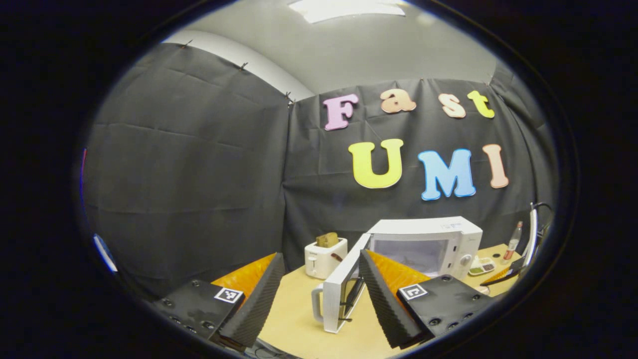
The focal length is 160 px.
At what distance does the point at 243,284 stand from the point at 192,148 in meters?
0.868

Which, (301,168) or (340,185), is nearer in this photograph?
(340,185)

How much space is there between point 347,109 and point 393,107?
36.3 centimetres

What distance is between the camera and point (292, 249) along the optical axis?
1.093m

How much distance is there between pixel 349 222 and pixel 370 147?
1.835ft

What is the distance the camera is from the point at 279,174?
115.9 cm

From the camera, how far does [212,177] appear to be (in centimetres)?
72.2

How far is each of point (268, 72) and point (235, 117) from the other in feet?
5.870

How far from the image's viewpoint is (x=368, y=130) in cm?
100.8

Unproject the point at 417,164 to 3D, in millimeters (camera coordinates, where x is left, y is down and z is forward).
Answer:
(-588, -125, 820)

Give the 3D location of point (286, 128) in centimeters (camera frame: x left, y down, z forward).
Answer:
(28.8, -54.7, 132.3)

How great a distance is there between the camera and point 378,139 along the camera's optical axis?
0.964 m

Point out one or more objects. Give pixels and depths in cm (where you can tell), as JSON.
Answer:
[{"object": "divided dish", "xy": [481, 267]}, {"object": "open door", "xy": [339, 294], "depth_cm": 23.1}, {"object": "toaster", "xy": [325, 256], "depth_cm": 58.7}, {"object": "microwave", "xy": [428, 244]}, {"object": "bottle", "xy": [513, 242]}]

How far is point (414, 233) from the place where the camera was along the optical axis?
452mm

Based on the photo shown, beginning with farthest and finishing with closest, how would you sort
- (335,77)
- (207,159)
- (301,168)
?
1. (335,77)
2. (301,168)
3. (207,159)

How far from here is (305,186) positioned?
1.102 metres

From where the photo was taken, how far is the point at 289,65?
2079 millimetres

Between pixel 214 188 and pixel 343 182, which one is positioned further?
pixel 343 182
